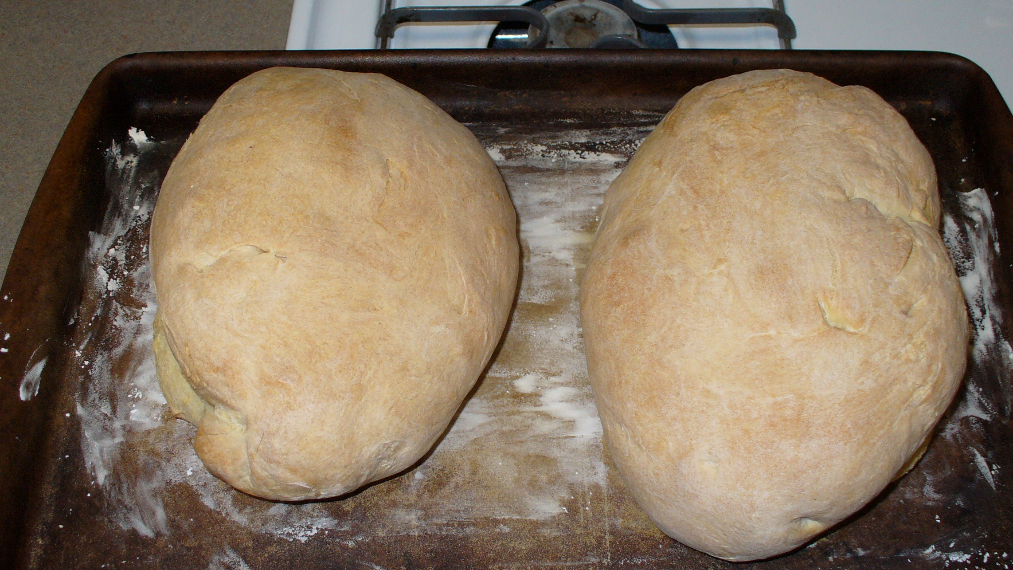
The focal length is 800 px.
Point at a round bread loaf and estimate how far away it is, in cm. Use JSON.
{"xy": [772, 312], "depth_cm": 30.0}
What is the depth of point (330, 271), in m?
0.31
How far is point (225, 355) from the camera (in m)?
0.30
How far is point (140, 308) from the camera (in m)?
0.39
